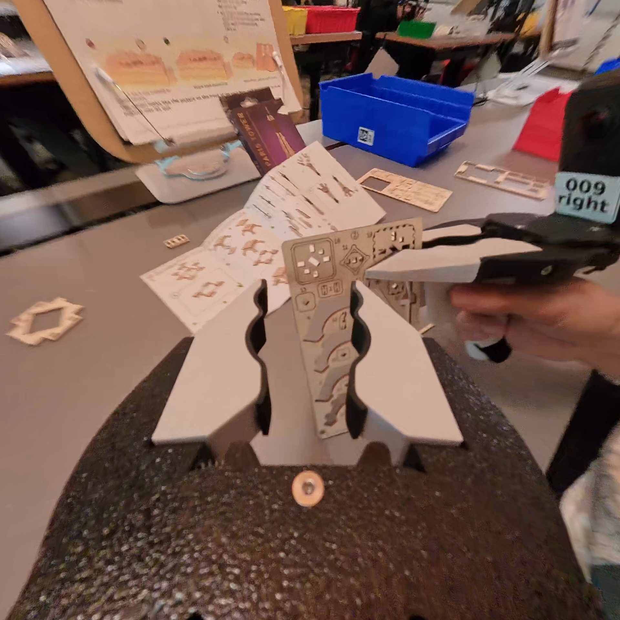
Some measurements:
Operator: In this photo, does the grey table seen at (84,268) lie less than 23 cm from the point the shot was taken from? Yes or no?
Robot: no
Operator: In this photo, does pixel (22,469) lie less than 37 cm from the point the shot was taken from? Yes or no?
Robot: yes
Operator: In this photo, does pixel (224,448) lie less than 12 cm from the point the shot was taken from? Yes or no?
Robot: yes
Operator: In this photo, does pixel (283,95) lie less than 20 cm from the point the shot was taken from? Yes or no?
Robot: no
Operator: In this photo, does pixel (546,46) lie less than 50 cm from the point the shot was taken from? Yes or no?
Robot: no
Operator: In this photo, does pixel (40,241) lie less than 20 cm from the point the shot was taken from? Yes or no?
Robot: no
